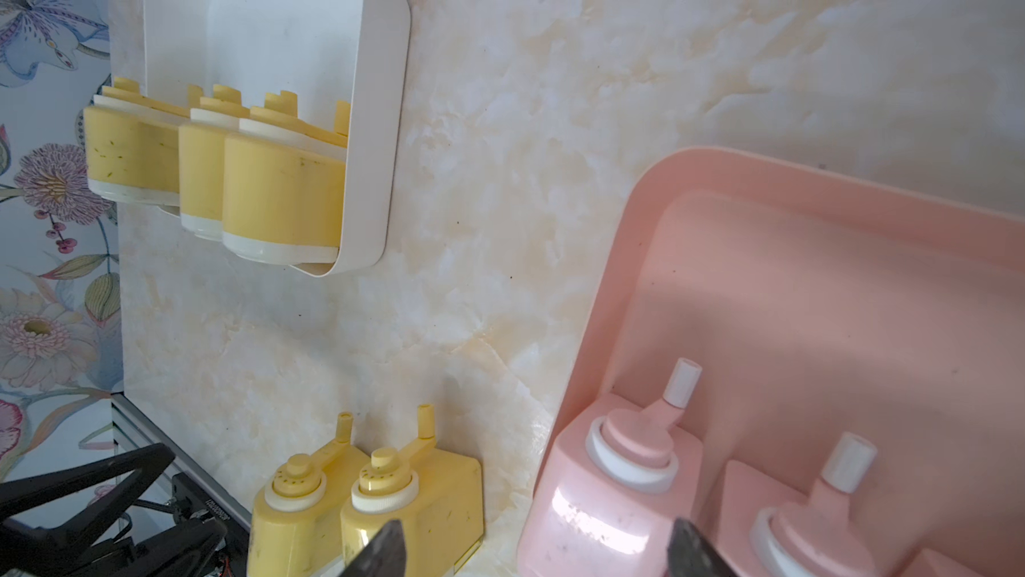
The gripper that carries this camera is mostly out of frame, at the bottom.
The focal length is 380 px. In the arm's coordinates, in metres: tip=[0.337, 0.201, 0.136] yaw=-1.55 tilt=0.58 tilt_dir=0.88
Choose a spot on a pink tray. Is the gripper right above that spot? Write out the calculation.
Pink tray: pixel (832, 267)
Going straight down, the gripper lands at: (597, 469)
Offset right in the picture ≈ 0.077 m
Offset up in the picture ≈ 0.068 m
Picture right, in the arm's axes = (cos(yaw), sin(yaw)) = (cos(-1.55), sin(-1.55)) = (0.021, -1.000)
Picture up, in the arm's axes = (-sin(yaw), cos(yaw)) = (1.000, 0.021)
Move = offset right · picture right + offset up · picture up = 0.077 · (0.021, -1.000) + 0.068 · (1.000, 0.021) = (0.070, -0.076) m
Goal = tip + move = (0.337, 0.201) + (0.070, -0.076) = (0.407, 0.125) m
Length of the move = √(0.070² + (-0.076)²) = 0.103 m
Lined up (within 0.02 m)? 0.103 ≥ 0.02, so no
